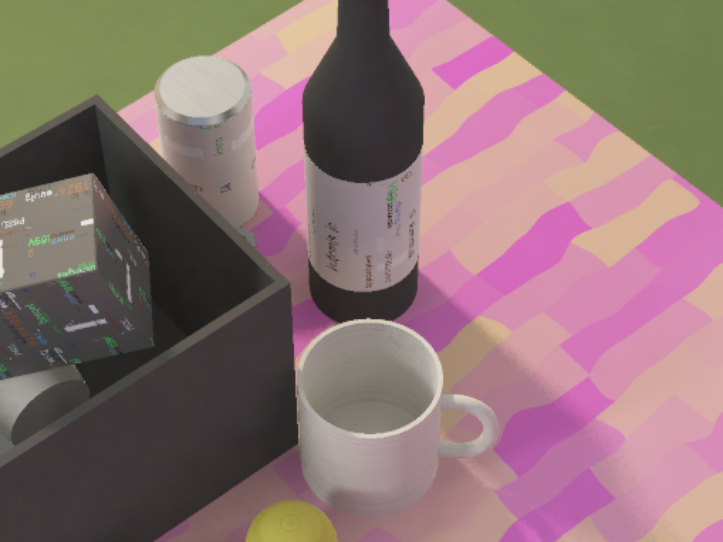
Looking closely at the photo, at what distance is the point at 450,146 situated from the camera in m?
1.35

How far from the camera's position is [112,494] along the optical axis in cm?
106.7

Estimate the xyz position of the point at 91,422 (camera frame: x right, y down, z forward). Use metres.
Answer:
(-0.151, 0.085, 1.003)

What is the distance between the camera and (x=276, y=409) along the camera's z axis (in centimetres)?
113.4

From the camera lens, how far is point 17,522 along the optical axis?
1017mm

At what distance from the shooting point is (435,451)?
1.14m

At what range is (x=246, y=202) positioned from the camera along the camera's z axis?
1.28 meters

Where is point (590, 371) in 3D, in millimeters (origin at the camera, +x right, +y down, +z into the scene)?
(153, 67, 1219)

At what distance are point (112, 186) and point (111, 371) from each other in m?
0.13

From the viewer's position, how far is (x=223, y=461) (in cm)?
113.2

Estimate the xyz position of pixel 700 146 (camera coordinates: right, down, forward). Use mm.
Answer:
(406, -149, 2183)

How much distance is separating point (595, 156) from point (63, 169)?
1.339ft

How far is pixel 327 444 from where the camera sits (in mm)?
1098

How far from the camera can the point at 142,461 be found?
3.498ft
